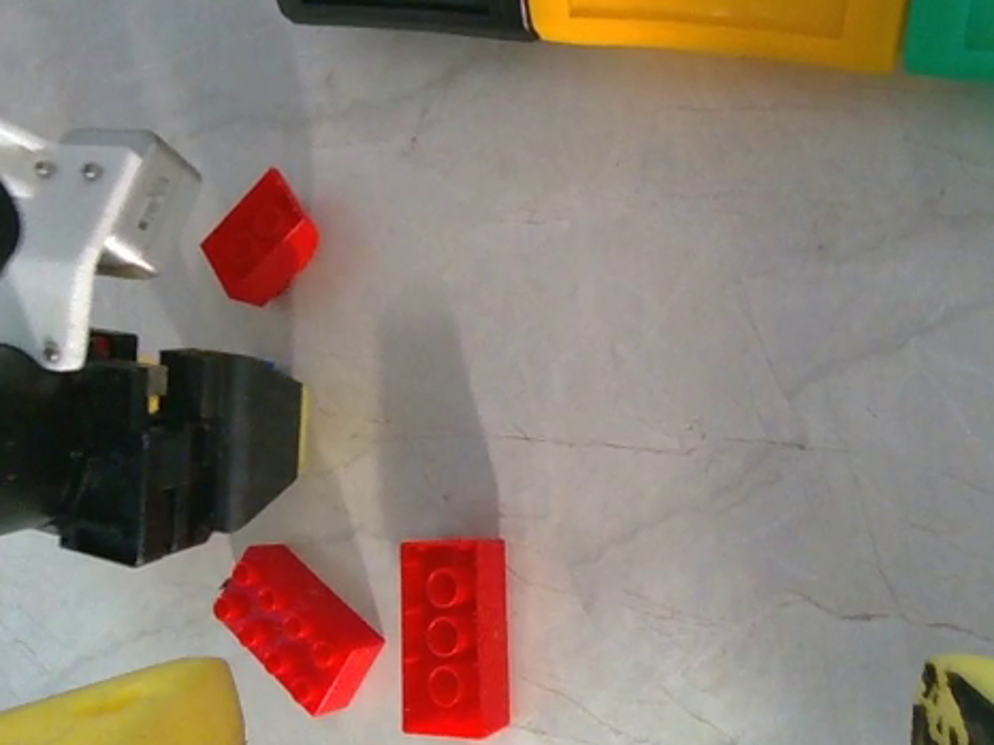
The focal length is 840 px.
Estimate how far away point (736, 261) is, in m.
0.279
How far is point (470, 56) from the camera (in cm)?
33.5
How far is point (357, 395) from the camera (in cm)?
33.6
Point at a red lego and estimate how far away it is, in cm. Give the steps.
Pixel: (299, 628)
Opposite edges: (238, 568), (357, 687)
Span in the image = √((357 − 238)² + (687 − 568)²) = 168 px
Real span ≈ 6.4 cm
Distance from the camera = focal length × real span / span in the image = 840 × 6.4 / 168 = 32.0 cm
